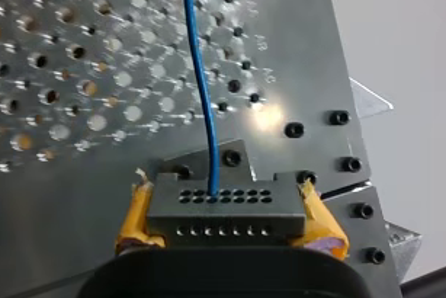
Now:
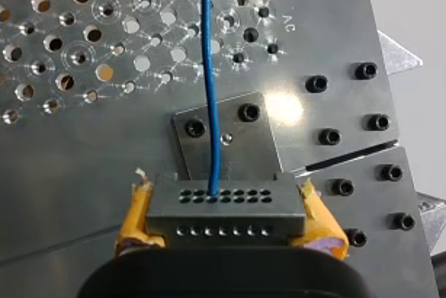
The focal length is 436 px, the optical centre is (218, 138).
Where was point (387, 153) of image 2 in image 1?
[359, 192]
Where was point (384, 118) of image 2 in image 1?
[356, 161]
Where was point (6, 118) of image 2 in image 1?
[3, 167]
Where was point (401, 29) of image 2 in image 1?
[371, 76]
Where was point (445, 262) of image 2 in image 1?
[413, 289]
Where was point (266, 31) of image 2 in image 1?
[248, 82]
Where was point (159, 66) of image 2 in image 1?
[148, 115]
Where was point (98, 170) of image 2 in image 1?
[90, 215]
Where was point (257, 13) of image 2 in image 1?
[240, 67]
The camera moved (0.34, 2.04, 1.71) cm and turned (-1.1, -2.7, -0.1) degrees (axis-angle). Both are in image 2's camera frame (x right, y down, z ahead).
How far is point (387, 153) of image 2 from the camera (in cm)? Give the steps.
Same point in image 1: (359, 192)
Lens distortion: small
With the camera's turn undone = (359, 192) rotated by (1.1, 2.7, 0.1) degrees = (382, 185)
Disparity in y = 185 - 153 = 32 px
Pixels from centre = 185 - 138 = 47 px
Depth = (focal length · move down - pixels from centre · move ahead) / disparity = (436 · 2.04 - 47 · 1.71) / 32 = (889.44 - 80.37) / 32 = 809.07 / 32 = 25.3 cm
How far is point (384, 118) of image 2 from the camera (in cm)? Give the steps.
Same point in image 1: (356, 161)
Lens distortion: small
With the camera's turn undone = (356, 161) rotated by (1.1, 2.7, 0.1) degrees = (379, 153)
Disparity in y = 153 - 118 = 35 px
Pixels from centre = 153 - 138 = 15 px
Depth = (focal length · move down - pixels from centre · move ahead) / disparity = (436 · 2.04 - 15 · 1.71) / 35 = (889.44 - 25.65) / 35 = 863.79 / 35 = 24.7 cm
